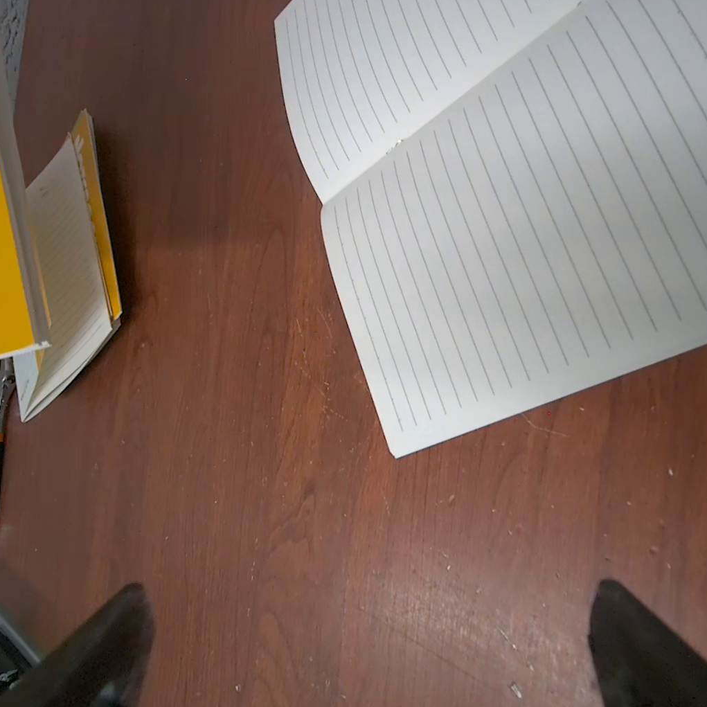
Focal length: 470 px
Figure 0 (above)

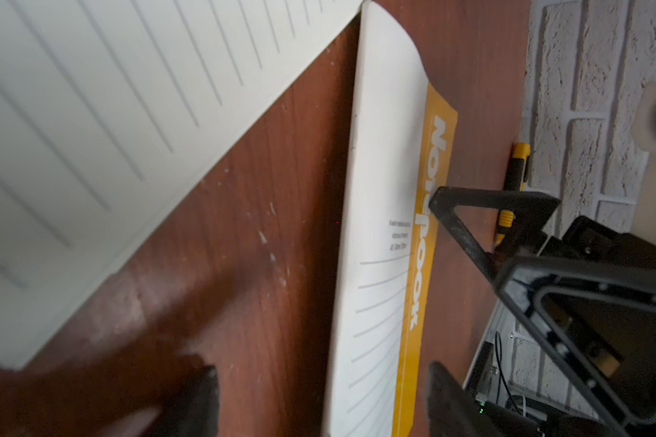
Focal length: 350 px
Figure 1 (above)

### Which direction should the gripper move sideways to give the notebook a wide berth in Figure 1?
Right.

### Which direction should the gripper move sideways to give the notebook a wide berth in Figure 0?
Left.

